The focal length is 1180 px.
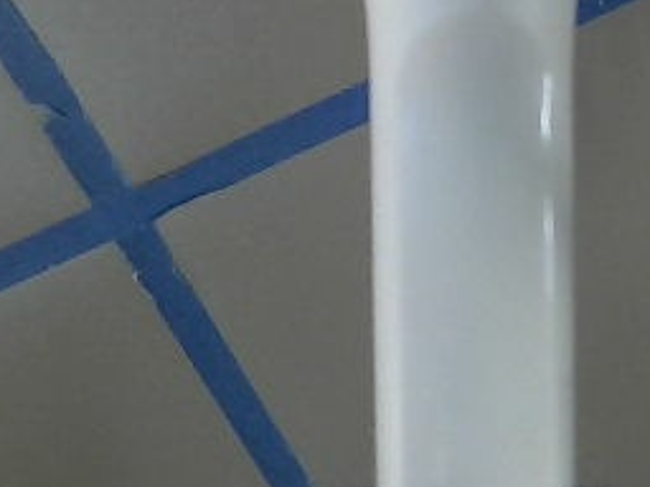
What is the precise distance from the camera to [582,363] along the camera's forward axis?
309 millimetres

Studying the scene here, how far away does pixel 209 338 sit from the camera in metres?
0.290

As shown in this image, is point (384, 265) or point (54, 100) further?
point (54, 100)

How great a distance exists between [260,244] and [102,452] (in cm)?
7.1

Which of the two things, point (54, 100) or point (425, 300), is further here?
point (54, 100)

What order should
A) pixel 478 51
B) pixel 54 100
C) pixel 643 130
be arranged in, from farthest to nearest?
pixel 643 130
pixel 54 100
pixel 478 51

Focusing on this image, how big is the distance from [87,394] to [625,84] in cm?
14.9

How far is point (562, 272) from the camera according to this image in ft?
0.428

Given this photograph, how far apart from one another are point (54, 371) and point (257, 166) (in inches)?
2.86

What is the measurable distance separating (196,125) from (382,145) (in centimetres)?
13.4

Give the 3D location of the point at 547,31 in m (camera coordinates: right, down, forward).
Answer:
(0.024, -0.023, 0.127)

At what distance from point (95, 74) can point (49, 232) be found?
0.040 meters

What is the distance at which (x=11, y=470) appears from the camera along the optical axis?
0.996 ft

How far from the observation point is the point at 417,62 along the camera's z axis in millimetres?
127

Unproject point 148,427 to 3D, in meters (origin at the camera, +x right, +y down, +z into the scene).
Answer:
(-0.044, 0.046, 0.302)

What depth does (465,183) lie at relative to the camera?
0.127 m

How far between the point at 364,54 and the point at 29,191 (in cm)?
8.0

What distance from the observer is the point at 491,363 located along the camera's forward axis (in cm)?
12.9

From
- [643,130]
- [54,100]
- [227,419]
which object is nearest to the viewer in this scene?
[54,100]

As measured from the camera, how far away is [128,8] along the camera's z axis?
0.246m

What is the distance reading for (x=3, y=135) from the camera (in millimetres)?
257

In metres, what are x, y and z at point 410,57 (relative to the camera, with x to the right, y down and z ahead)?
(0.009, -0.020, 0.128)

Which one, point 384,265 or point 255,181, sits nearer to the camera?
point 384,265
